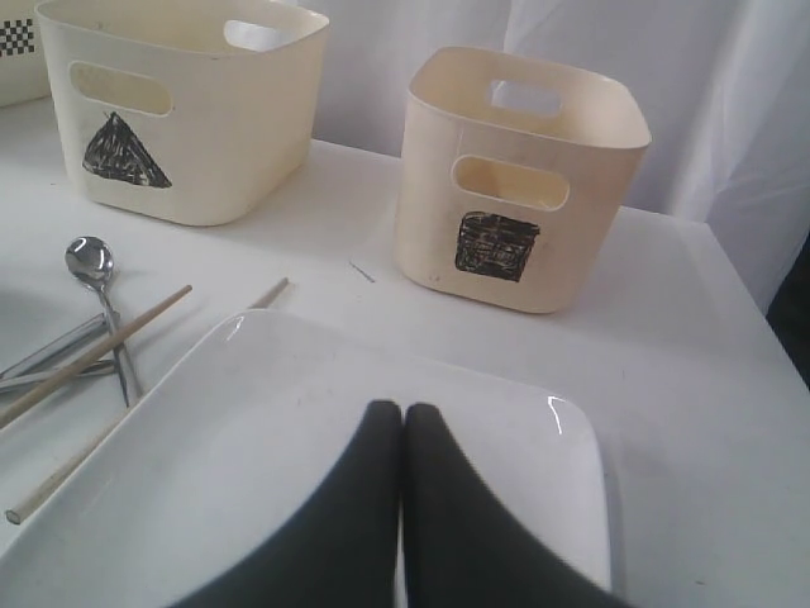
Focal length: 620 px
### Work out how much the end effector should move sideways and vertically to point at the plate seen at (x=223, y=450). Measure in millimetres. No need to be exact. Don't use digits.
ninety-one millimetres left / one hundred twenty-five millimetres down

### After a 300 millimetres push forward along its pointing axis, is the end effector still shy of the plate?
no

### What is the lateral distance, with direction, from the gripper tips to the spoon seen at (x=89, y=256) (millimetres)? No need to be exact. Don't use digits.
two hundred eighteen millimetres left

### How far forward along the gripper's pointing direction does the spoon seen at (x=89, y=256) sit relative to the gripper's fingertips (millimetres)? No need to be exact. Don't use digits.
three hundred twenty-three millimetres

